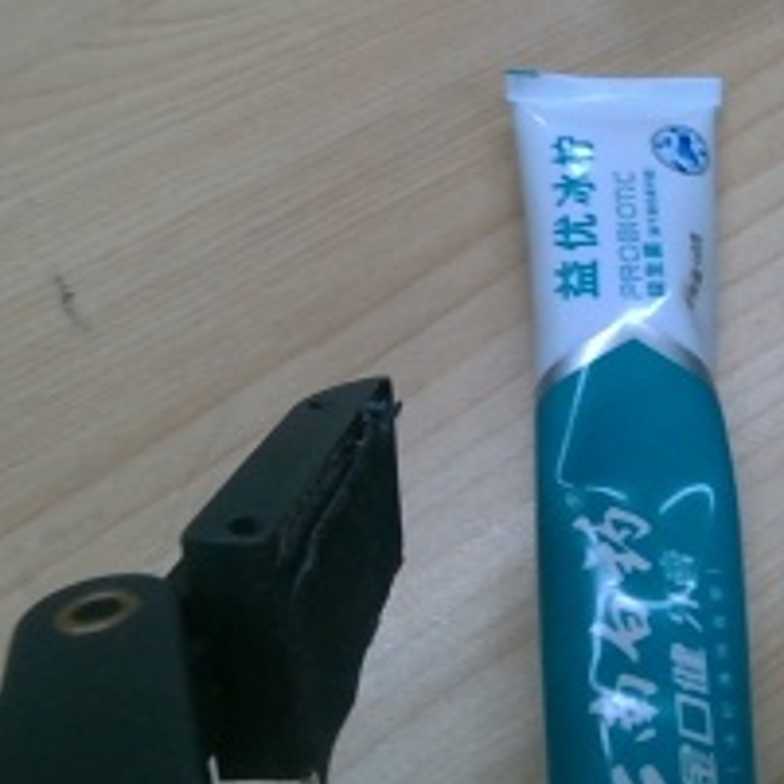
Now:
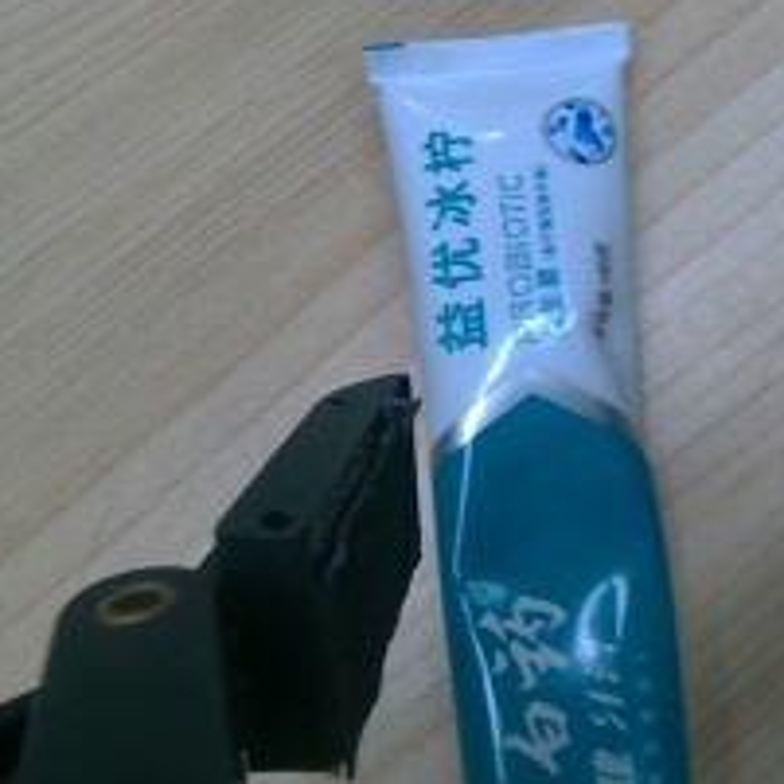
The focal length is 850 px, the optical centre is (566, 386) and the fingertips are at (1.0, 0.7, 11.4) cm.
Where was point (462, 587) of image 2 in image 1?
[564, 490]
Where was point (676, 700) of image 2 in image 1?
[742, 614]
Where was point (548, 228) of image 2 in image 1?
[653, 214]
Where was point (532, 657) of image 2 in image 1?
[619, 558]
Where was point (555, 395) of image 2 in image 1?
[652, 341]
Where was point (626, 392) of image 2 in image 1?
[707, 352]
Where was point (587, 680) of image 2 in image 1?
[667, 583]
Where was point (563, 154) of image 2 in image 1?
[667, 163]
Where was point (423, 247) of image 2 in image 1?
[547, 218]
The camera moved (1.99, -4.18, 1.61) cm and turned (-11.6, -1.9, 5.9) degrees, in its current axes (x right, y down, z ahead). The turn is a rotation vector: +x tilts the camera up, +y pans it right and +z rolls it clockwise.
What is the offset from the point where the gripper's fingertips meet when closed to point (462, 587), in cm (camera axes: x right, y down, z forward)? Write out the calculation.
Match in image 1: (564, 490)
Lens distortion: small
With the camera's turn undone = (564, 490) rotated by (11.6, 1.9, -5.9) degrees = (594, 316)
Shift in y = 316 - 587 = -271 px
Pixels from centre = 316 - 386 = -70 px
Depth = (focal length × move down - pixels from centre × move ahead) / shift = (850 × (-4.18) - (-70) × 1.61) / (-271) = (-3553 - (-112.7)) / (-271) = -3440.3 / (-271) = 12.7 cm
Right of the camera = (x - centre x) × depth / focal length = (462 - 566) × 12.7 / 850 = -1.6 cm
Down from the camera = (y - centre y) × depth / focal length = (587 - 386) × 12.7 / 850 = 3.0 cm
From the fingertips = (right, down, depth) - fingertips = (-1.6, 3.0, 12.7) - (1.0, 0.7, 11.4) = (-2.6, 2.3, 1.3) cm
Between the fingers? no
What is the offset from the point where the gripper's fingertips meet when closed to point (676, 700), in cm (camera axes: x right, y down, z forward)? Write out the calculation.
Match in image 1: (742, 614)
Lens distortion: small
With the camera's turn undone = (742, 614) rotated by (11.6, 1.9, -5.9) degrees = (779, 418)
Shift in y = 418 - 700 = -282 px
Pixels from centre = 418 - 386 = 32 px
Depth = (focal length × move down - pixels from centre × move ahead) / shift = (850 × (-4.18) - 32 × 1.61) / (-282) = (-3553 - 51.52) / (-282) = -3604.52 / (-282) = 12.8 cm
Right of the camera = (x - centre x) × depth / focal length = (676 - 566) × 12.8 / 850 = 1.7 cm
Down from the camera = (y - centre y) × depth / focal length = (700 - 386) × 12.8 / 850 = 4.7 cm
From the fingertips = (right, down, depth) - fingertips = (1.7, 4.7, 12.8) - (1.0, 0.7, 11.4) = (0.7, 4.0, 1.4) cm
Between the fingers? no
